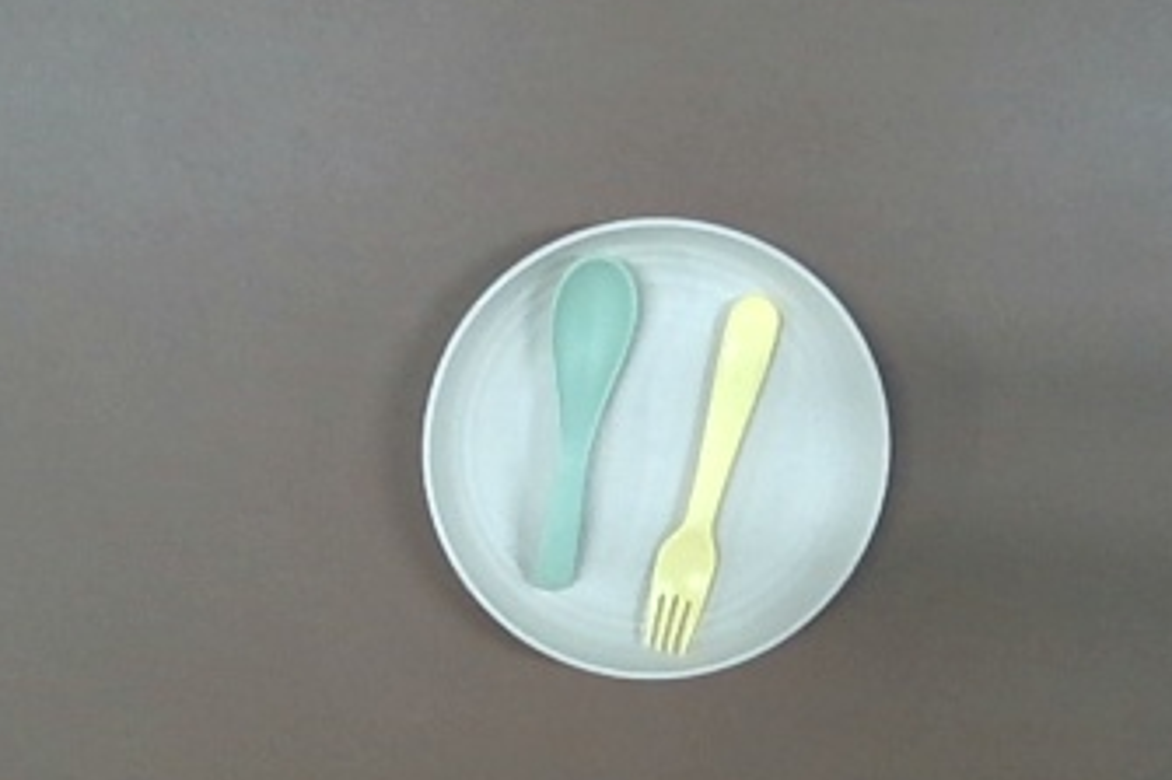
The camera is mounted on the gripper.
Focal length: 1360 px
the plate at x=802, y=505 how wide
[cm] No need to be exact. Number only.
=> 20
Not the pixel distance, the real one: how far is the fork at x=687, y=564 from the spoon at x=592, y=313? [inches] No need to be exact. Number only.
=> 5
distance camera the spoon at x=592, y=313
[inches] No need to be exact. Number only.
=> 23
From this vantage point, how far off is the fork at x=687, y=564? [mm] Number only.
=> 601
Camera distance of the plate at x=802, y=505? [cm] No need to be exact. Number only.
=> 60
